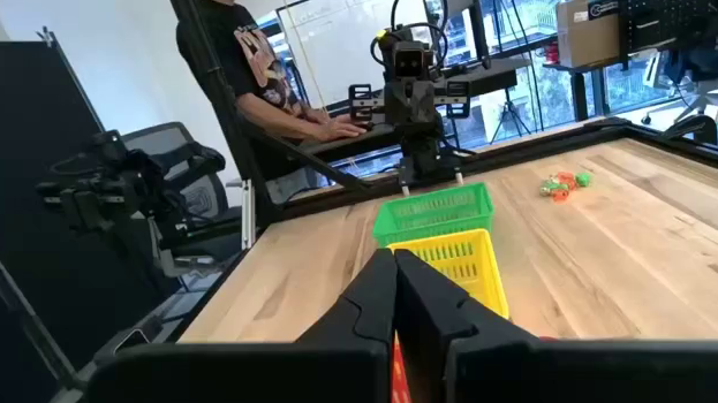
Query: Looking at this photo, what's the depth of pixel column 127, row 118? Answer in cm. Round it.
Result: I'd estimate 256 cm.
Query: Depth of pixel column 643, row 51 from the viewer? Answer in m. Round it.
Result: Roughly 1.96 m from the viewpoint.
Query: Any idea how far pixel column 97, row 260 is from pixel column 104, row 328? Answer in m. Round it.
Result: 0.40 m
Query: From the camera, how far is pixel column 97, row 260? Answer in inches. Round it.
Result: Maybe 87 in.
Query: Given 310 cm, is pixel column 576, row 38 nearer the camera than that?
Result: yes
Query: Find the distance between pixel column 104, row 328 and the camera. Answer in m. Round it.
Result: Around 2.18 m.
